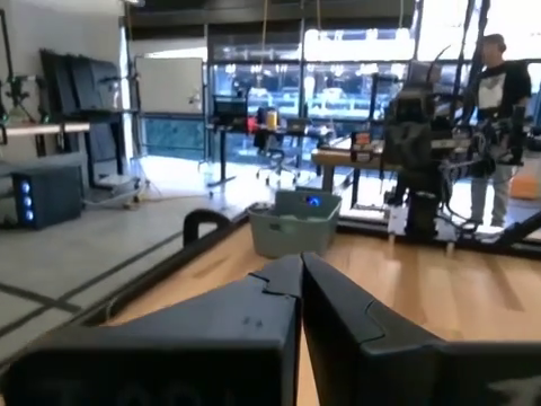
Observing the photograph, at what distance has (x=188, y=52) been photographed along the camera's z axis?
16.344 ft

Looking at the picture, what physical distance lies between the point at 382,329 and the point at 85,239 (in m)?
3.19

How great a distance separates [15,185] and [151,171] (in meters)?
2.08

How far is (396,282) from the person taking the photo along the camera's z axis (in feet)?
1.85

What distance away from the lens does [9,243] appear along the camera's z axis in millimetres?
2752

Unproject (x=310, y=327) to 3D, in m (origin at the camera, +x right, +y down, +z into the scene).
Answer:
(0.010, 0.030, 0.089)

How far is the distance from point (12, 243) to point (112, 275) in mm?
1083

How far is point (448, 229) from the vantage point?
0.73 m

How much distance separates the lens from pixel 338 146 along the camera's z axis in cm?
232.2

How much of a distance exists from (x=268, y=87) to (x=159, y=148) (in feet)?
5.98

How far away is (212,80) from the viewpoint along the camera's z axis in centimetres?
488.3

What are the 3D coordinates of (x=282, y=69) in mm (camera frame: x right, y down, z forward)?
(146, -1683, 4613)

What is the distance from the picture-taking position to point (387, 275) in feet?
1.91

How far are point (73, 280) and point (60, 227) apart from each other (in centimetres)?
112.0

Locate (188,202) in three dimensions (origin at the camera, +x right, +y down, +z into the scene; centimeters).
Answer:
(-90.5, -0.7, 402.4)

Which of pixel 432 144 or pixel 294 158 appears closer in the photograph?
pixel 432 144

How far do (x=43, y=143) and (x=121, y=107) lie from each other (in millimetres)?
975

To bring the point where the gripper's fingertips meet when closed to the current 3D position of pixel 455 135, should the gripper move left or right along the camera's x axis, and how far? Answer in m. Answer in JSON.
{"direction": "right", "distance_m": 0.272}

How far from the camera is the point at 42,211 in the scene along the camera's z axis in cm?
302.1

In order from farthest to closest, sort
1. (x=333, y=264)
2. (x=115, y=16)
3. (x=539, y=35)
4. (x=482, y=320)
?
(x=115, y=16)
(x=539, y=35)
(x=333, y=264)
(x=482, y=320)

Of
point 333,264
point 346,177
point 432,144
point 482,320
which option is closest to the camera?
point 482,320

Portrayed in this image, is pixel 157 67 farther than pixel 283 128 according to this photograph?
Yes

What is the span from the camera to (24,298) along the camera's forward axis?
199.6cm

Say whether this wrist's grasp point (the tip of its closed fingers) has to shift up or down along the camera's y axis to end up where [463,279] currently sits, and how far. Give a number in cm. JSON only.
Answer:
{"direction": "down", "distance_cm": 10.0}

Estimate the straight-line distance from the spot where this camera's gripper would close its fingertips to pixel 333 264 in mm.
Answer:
526

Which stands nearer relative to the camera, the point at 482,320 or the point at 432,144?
the point at 482,320

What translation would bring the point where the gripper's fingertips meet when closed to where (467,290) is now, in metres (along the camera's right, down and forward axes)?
(0.283, 0.110, 0.433)
